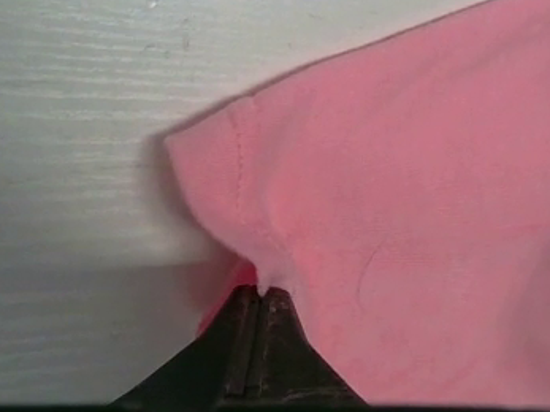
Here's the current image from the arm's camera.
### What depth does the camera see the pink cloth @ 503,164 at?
Close to 19.4 cm.

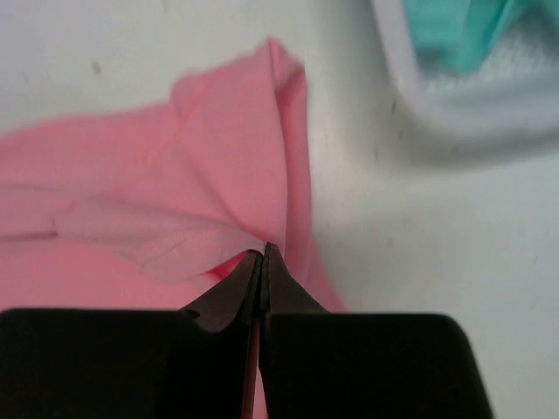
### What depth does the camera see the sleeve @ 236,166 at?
Close to 23.5 cm.

